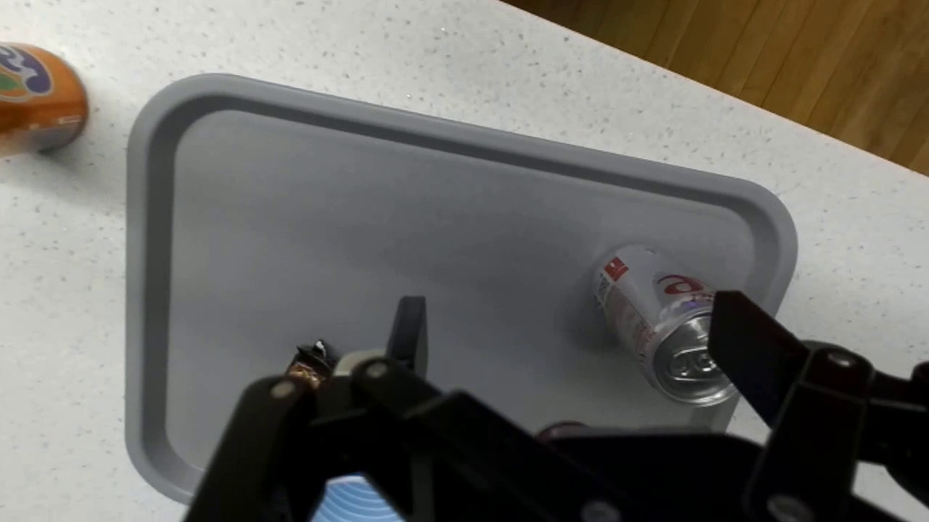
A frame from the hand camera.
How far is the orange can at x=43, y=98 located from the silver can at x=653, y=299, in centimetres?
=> Close to 33.5 centimetres.
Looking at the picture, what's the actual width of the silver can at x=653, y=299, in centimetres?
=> 4.9 centimetres wide.
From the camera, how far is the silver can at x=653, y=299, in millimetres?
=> Its depth is about 277 millimetres.
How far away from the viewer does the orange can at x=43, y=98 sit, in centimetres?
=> 27.7 centimetres, roughly.
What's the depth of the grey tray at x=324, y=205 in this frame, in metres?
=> 0.332 metres, roughly.
